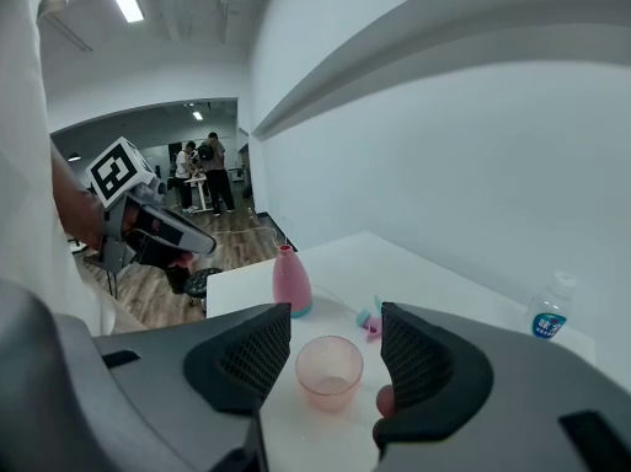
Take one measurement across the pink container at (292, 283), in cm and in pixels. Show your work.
Physical span ≈ 6.7 cm
Edge pixels: (273, 281), (308, 281)
Apparent span = 308 - 273 = 35 px
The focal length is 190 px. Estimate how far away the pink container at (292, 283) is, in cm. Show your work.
Depth = focal length · physical span / apparent span = 190 · 6.7 / 35 = 36.4 cm
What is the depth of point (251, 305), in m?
0.381
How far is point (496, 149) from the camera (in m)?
0.349
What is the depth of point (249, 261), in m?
1.899
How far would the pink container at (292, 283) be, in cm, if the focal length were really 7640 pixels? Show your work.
Depth = focal length · physical span / apparent span = 7640 · 6.7 / 35 = 1462.5 cm
